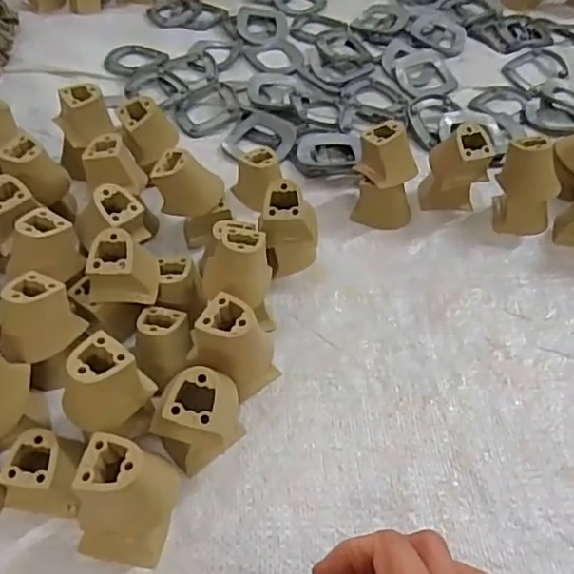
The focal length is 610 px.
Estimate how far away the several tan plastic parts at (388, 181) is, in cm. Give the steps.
Edge pixels: (395, 120), (376, 229)
Real size ≈ 8.7 cm
Size in pixels = sqrt((395 - 376)^2 + (229 - 120)^2) = 111 px
Depth = focal length * real size / size in pixels = 610 * 8.7 / 111 = 47.8 cm
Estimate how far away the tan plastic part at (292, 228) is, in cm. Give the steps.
Edge pixels: (275, 180), (301, 270)
Real size ≈ 6.8 cm
Size in pixels = sqrt((301 - 275)^2 + (270 - 180)^2) = 94 px
Depth = focal length * real size / size in pixels = 610 * 6.8 / 94 = 44.1 cm
